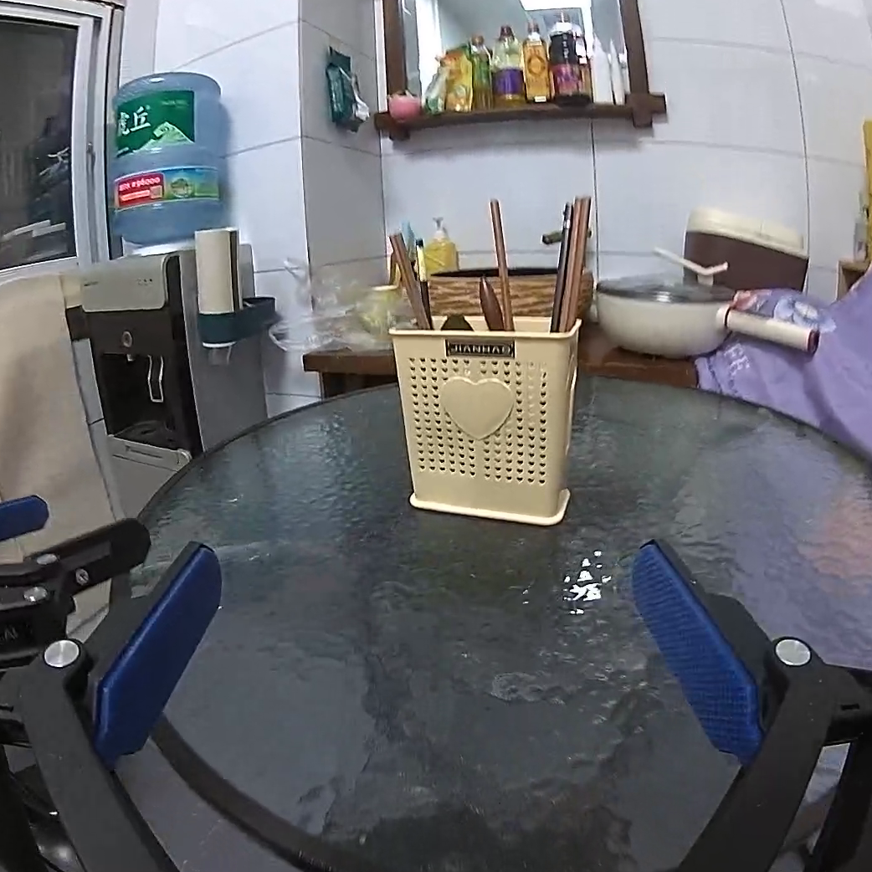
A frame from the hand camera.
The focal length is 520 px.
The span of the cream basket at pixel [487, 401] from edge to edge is 13.4 cm.
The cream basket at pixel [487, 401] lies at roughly 38.4 cm from the camera.
